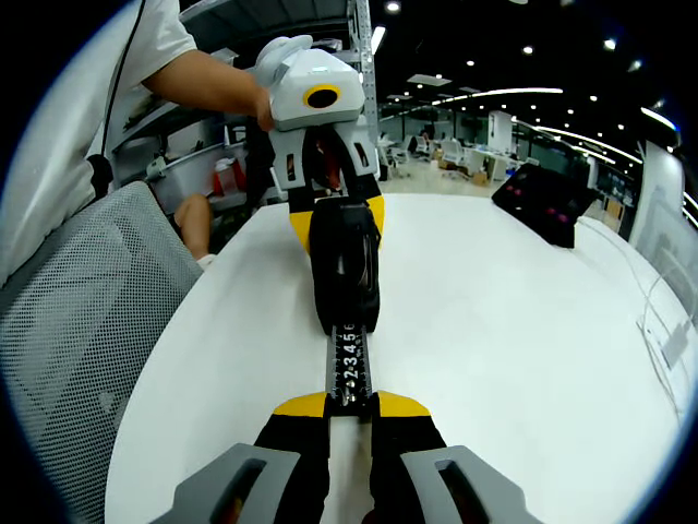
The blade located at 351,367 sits 0.131 m from the camera.
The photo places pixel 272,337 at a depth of 0.172 m.
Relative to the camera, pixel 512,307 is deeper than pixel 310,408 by 0.096 m.
